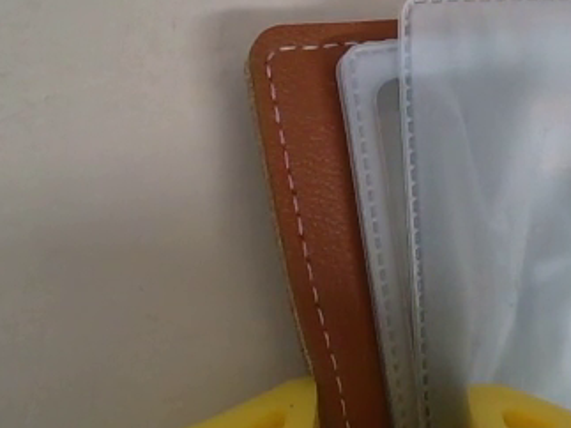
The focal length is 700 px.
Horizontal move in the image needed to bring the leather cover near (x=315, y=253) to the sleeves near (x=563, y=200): right.
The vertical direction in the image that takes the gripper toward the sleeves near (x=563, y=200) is up.
